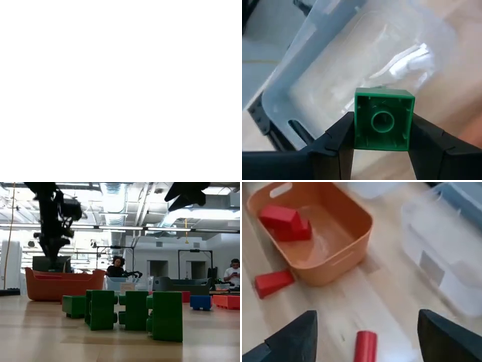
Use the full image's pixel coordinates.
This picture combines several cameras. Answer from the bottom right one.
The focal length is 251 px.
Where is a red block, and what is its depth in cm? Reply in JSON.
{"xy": [365, 355], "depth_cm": 32.4}
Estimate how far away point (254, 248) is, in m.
0.47
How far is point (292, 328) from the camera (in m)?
0.09
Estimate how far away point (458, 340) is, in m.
0.07
